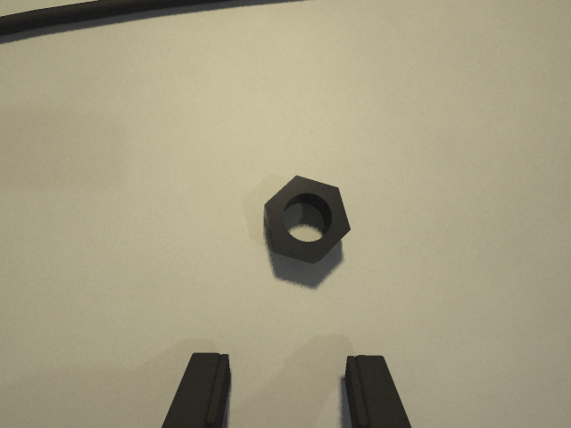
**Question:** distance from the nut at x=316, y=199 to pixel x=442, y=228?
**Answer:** 2.0 inches

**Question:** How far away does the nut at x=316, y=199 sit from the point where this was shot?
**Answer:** 4.7 inches

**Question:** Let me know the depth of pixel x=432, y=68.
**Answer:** 5.7 inches

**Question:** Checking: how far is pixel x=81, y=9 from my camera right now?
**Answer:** 5.1 inches

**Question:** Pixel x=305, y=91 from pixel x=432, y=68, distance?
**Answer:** 2.2 inches

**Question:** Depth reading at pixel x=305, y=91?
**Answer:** 5.4 inches

